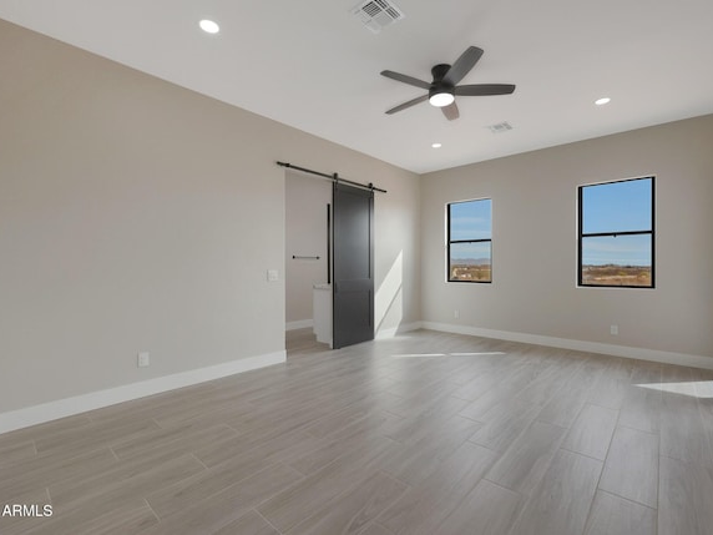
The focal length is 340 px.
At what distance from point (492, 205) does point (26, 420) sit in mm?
6114

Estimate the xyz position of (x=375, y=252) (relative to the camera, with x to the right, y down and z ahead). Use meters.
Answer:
(0.33, -0.26, 5.69)

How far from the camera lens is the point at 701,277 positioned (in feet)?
13.0

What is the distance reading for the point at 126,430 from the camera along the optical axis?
2.53m

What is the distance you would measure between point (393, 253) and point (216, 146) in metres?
3.38

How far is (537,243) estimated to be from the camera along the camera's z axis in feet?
17.0

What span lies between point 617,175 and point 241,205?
4934mm

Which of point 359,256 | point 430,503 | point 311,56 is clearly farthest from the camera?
point 359,256

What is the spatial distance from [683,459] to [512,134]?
12.8 feet

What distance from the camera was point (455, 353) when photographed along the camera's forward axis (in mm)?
4709

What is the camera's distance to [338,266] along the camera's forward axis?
5044 millimetres

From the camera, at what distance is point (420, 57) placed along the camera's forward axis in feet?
9.51

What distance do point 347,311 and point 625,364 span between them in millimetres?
3660

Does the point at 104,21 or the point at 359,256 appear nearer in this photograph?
the point at 104,21

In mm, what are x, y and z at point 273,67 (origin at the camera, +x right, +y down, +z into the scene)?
(-755, -1828, 3098)

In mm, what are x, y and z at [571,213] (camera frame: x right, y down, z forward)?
(3143, -784, 4863)

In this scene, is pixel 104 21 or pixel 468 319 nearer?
pixel 104 21

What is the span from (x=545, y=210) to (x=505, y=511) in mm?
4583

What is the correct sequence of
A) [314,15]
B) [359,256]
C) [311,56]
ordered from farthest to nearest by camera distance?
[359,256] → [311,56] → [314,15]

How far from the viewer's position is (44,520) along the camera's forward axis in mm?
1648

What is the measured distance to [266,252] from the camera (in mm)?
4159

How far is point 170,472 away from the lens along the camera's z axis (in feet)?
6.65

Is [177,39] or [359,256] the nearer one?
[177,39]
